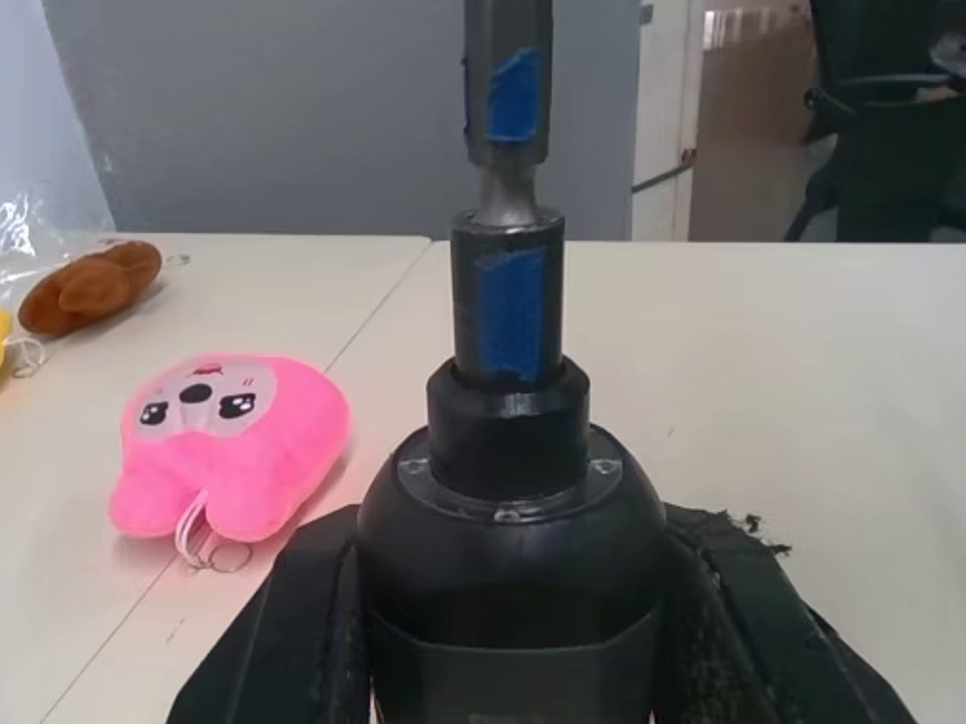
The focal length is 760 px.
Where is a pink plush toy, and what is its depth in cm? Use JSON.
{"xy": [231, 436], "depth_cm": 28.1}
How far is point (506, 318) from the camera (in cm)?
7.1
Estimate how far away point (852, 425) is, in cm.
33.7
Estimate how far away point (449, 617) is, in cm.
7.3
